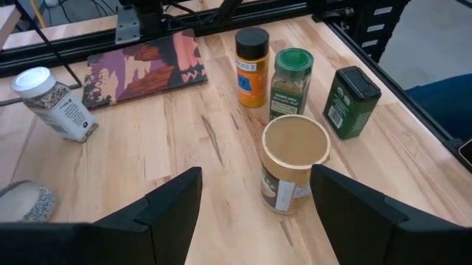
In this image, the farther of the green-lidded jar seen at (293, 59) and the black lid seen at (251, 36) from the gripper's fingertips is the black lid.
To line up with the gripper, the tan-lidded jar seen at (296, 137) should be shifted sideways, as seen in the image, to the left.
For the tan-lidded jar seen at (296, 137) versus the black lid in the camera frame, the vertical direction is down.
